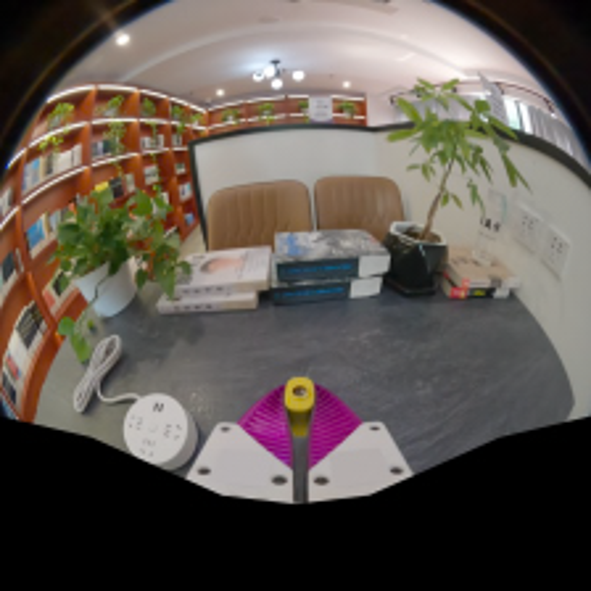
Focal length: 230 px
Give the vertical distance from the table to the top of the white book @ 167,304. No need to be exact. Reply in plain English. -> It reaches 25 millimetres.
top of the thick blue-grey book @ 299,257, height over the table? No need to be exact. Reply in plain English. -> Its top is 87 millimetres up.
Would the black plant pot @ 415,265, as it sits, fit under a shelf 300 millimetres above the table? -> Yes.
